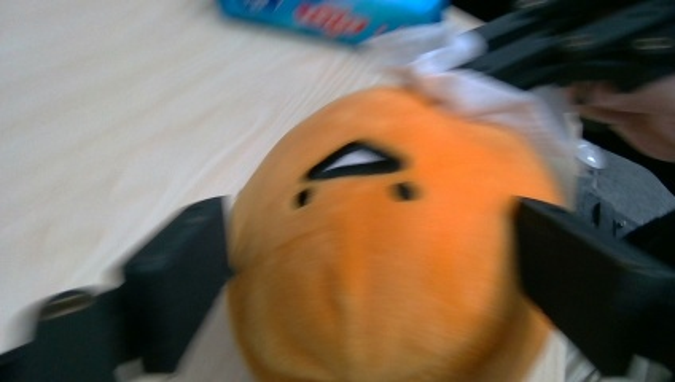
Depth estimate for the surface at (392, 179), please. I need it in inches. Roughly is fine.
=> 4 inches
Depth estimate for the surface at (193, 358), please. I need it in inches. Roughly is fine.
=> 6 inches
Depth estimate for the surface at (551, 31), please. I need it in inches. Roughly is fine.
=> 5 inches
Depth estimate for the surface at (354, 349), please. I need it in inches. Roughly is fine.
=> 3 inches
